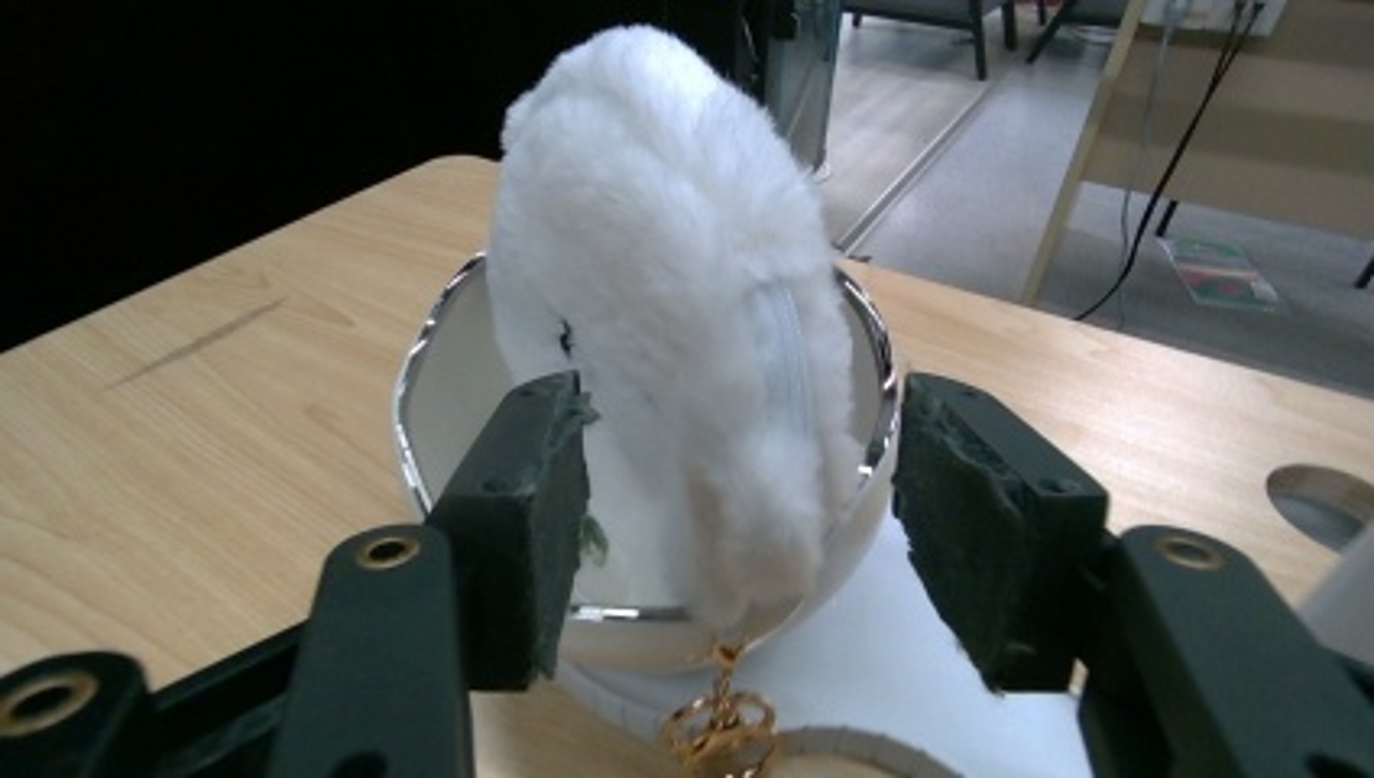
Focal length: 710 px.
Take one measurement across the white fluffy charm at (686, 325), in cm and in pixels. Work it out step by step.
Real size ≈ 11.1 cm
Endpoints: (556, 63), (815, 582)
Size in pixels = sqrt((815 - 556)^2 + (582 - 63)^2) = 580 px
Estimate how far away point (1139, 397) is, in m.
0.316
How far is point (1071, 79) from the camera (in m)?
2.818
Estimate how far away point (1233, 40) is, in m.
1.041
